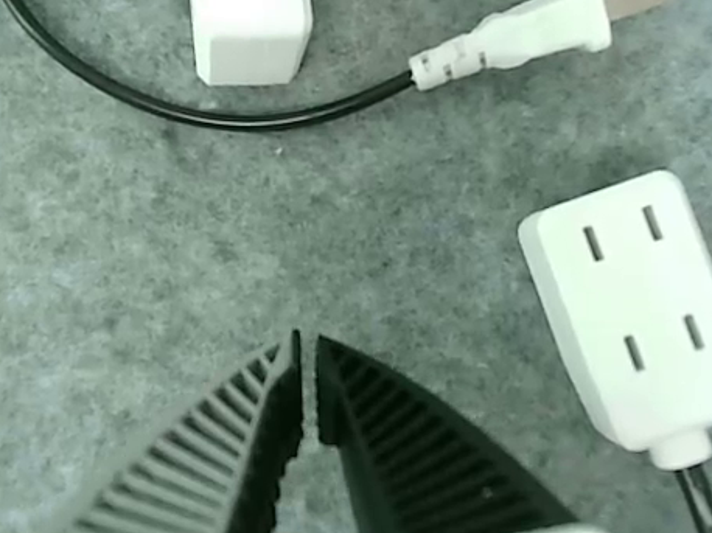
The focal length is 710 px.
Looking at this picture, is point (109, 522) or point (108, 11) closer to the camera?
point (109, 522)

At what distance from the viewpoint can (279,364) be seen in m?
0.122

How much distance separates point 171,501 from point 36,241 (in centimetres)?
9.6

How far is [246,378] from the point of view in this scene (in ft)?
0.381

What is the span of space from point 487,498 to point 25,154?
0.129 meters

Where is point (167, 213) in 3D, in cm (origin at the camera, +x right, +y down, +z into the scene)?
(-4.4, -1.2, 16.5)

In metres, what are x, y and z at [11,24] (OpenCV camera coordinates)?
(-0.079, -0.056, 0.161)

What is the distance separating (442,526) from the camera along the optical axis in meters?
0.086

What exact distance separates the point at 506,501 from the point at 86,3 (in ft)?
0.471

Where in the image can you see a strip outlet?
[641, 310]

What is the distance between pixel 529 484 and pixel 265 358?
5.0 centimetres

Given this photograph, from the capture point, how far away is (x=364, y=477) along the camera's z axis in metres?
0.097

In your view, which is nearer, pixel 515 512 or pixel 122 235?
pixel 515 512

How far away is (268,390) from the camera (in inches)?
4.40

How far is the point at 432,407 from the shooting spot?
110mm

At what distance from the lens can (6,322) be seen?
6.41 inches

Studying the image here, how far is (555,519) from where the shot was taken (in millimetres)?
85
